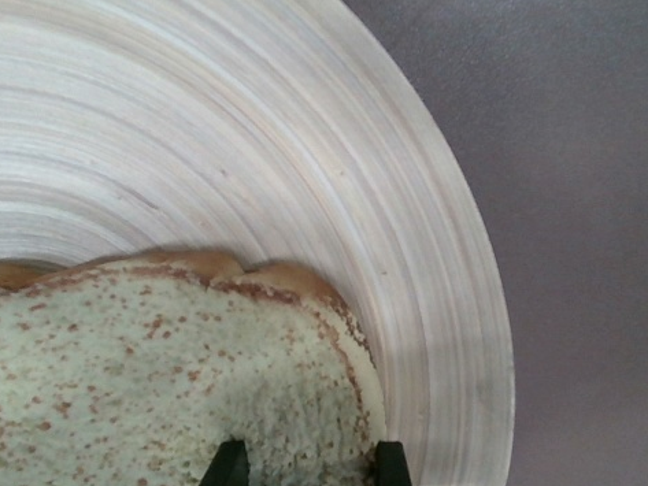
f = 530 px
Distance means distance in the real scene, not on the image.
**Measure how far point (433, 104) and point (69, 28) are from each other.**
~10.4 cm

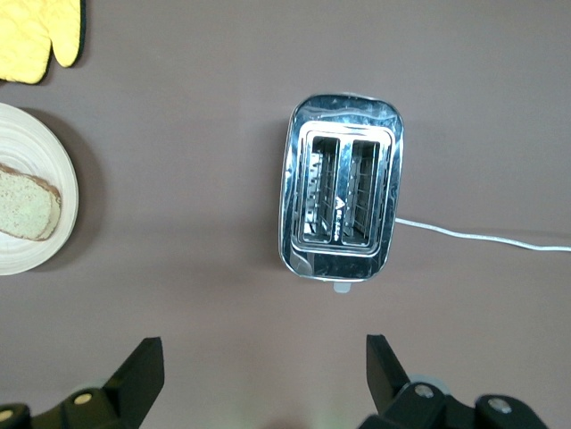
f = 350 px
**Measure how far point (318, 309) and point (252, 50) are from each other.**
~48.8 cm

